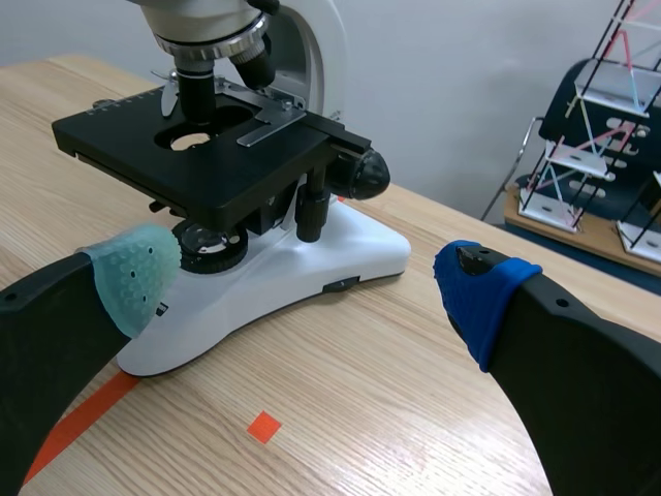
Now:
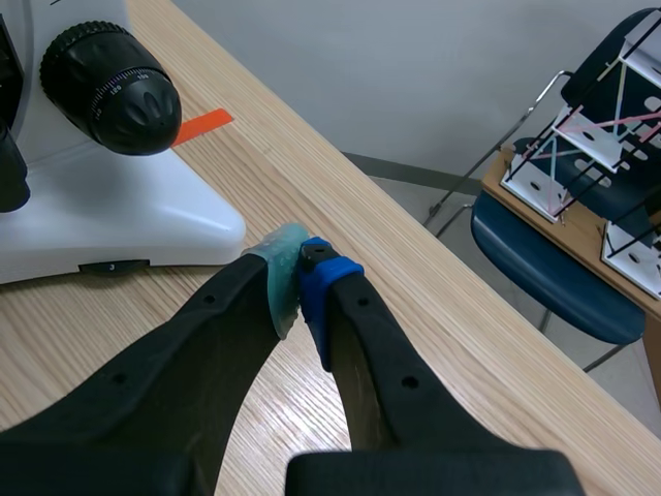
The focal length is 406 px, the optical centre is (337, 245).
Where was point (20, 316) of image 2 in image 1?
[295, 327]
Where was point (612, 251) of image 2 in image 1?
[632, 243]
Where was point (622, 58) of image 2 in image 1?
[580, 96]
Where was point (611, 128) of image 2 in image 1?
[590, 148]
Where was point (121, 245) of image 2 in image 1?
[348, 265]
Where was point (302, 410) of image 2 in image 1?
hidden
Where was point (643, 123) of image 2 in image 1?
[613, 138]
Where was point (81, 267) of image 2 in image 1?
[324, 287]
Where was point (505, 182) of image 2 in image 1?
[522, 211]
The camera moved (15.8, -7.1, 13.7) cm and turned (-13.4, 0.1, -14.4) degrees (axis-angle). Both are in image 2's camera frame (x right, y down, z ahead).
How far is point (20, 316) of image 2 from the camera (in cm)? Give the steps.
In image 1: (295, 327)
Lens distortion: small
Without the rotation = (295, 327) rotated by (13.4, -0.1, 14.4) degrees = (288, 219)
Parallax in x = 288 − 20 = 268 px
Pixels from centre = 288 − 337 = -49 px
Depth = (focal length × move right − pixels from centre × move ahead) ÷ parallax = (406 × 15.8 − (-49) × 13.7) ÷ 268 = (6414.8 − (-671.3)) ÷ 268 = 7086.1 ÷ 268 = 26.4 cm
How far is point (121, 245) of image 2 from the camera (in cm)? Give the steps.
In image 1: (348, 265)
Lens distortion: small
Without the rotation = (348, 265) rotated by (13.4, -0.1, 14.4) degrees = (354, 172)
Parallax in x = 354 − 121 = 233 px
Pixels from centre = 354 − 337 = 17 px
Depth = (focal length × move right − pixels from centre × move ahead) ÷ parallax = (406 × 15.8 − 17 × 13.7) ÷ 233 = (6414.8 − 232.9) ÷ 233 = 6181.9 ÷ 233 = 26.5 cm
